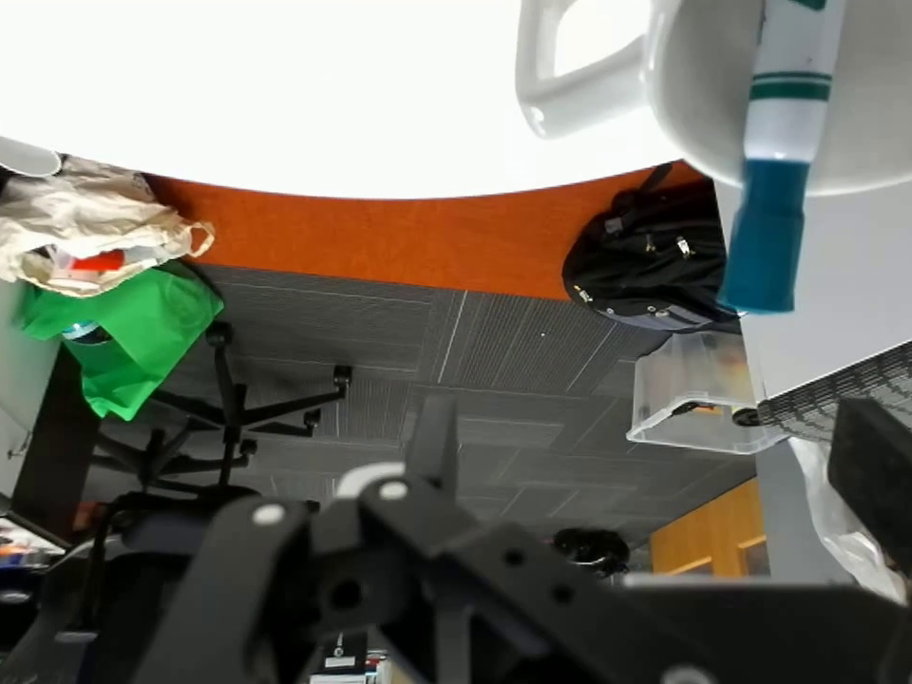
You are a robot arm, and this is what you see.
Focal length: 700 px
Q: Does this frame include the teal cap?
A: yep
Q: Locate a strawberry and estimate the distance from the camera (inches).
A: strawberry not visible
